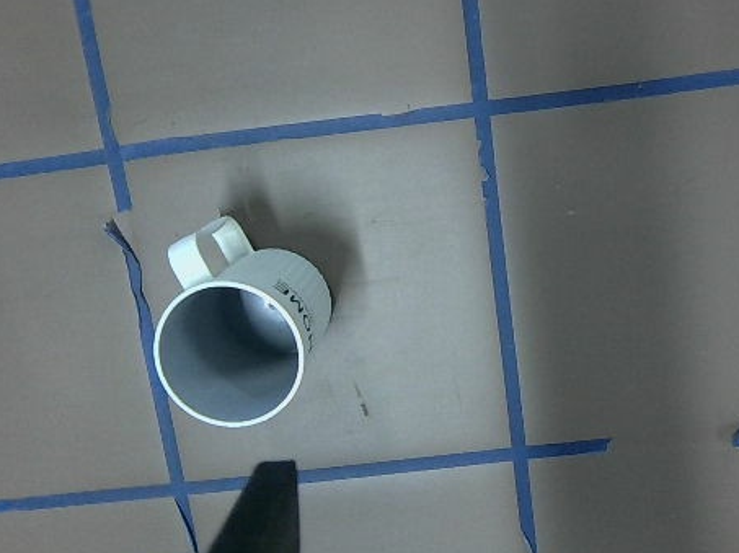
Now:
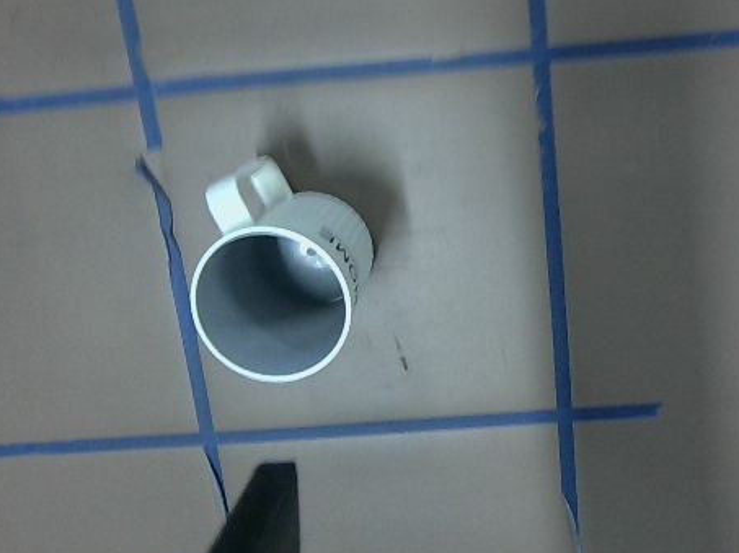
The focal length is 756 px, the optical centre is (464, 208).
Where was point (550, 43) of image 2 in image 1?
[490, 97]
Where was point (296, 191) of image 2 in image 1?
[256, 247]
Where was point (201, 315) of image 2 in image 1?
[164, 367]
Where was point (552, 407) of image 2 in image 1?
[507, 445]
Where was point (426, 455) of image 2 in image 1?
[389, 497]
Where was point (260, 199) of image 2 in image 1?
[222, 255]
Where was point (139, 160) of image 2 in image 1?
[109, 222]
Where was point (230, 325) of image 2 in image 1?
[193, 375]
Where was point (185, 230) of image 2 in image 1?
[152, 287]
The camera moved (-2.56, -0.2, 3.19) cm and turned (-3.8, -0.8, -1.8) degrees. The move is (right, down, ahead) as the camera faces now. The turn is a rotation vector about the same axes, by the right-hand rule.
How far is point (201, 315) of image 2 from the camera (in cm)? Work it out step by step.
Same point in image 1: (164, 367)
Lens distortion: small
Corrected for the turn = (164, 367) rotated by (3.8, 0.8, 1.8) degrees = (175, 305)
Disparity in x = 175 - 201 = -26 px
Pixels from centre = 175 - 464 = -289 px
Depth = (focal length * move right - pixels from centre * move ahead) / disparity = (756 * (-2.56) - (-289) * 3.19) / (-26) = (-1935.36 - (-921.91)) / (-26) = -1013.45 / (-26) = 39.0 cm
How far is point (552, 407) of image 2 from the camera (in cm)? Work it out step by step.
Same point in image 1: (507, 445)
Lens distortion: small
Corrected for the turn = (507, 445) rotated by (3.8, 0.8, 1.8) degrees = (510, 393)
Disparity in x = 510 - 552 = -42 px
Pixels from centre = 510 - 464 = 46 px
Depth = (focal length * move right - pixels from centre * move ahead) / disparity = (756 * (-2.56) - 46 * 3.19) / (-42) = (-1935.36 - 146.74) / (-42) = -2082.1 / (-42) = 49.6 cm
